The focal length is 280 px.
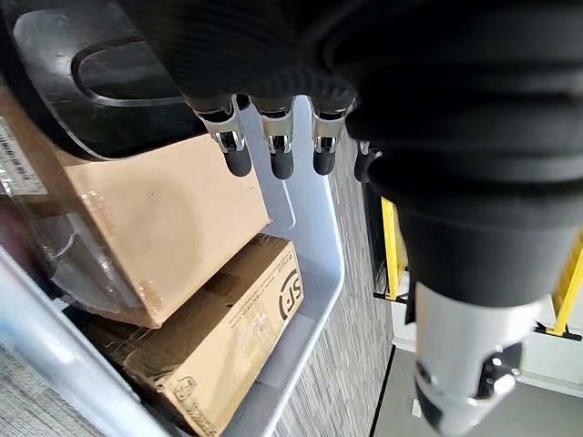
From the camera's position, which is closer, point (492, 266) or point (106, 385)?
point (492, 266)

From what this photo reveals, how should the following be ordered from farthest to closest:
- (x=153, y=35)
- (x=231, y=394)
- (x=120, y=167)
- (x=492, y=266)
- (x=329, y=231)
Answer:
(x=329, y=231) → (x=231, y=394) → (x=120, y=167) → (x=153, y=35) → (x=492, y=266)

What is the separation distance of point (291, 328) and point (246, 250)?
0.156 metres

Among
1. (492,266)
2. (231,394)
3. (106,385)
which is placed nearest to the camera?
(492,266)

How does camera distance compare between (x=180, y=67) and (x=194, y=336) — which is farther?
(x=194, y=336)

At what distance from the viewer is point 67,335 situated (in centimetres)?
16.8

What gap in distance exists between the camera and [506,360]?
6.4cm

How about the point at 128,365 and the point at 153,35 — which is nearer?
the point at 153,35

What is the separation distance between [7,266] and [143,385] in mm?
202

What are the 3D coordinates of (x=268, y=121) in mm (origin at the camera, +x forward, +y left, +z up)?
(146, 15, 58)

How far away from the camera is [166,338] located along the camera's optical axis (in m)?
0.331

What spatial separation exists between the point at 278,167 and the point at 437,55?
142 mm

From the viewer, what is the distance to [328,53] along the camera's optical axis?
0.063 m

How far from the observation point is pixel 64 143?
0.195 meters

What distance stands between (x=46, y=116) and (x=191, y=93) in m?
0.153

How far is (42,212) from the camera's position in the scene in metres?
0.243

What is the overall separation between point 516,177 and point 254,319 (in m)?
0.380

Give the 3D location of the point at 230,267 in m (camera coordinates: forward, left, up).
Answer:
(0.417, 0.099, -0.047)

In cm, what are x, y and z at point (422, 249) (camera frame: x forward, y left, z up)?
(6.5, -2.8, -0.3)

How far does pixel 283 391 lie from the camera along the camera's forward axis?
0.412 m

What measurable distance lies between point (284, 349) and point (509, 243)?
1.467 feet

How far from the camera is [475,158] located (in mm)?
51

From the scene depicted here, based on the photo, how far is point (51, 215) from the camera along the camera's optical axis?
0.794 ft
